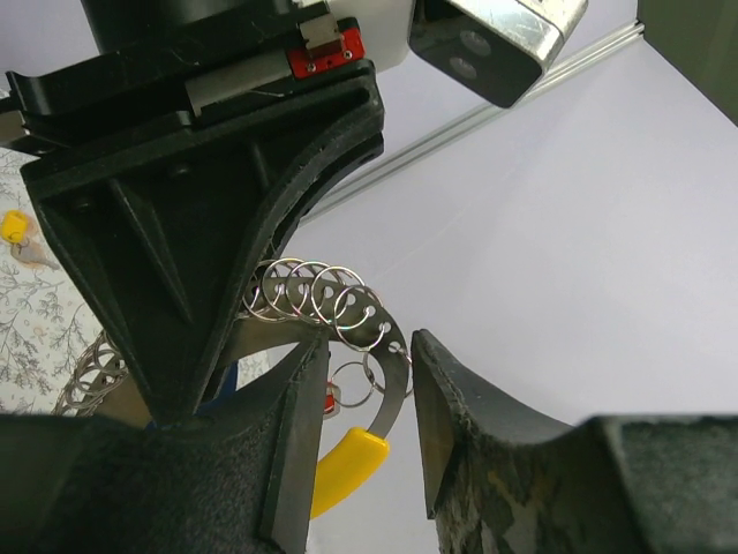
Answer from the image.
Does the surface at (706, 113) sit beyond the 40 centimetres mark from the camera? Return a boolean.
True

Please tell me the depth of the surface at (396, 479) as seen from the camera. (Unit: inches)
I'd say 28.9 inches.

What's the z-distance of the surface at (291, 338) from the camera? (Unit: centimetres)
Roughly 15.4 centimetres from the viewpoint.

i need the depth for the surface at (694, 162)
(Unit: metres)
It's roughly 0.786 metres from the lens.

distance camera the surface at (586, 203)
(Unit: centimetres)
I'd say 81.5 centimetres.

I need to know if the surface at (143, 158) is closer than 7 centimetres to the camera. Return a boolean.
False

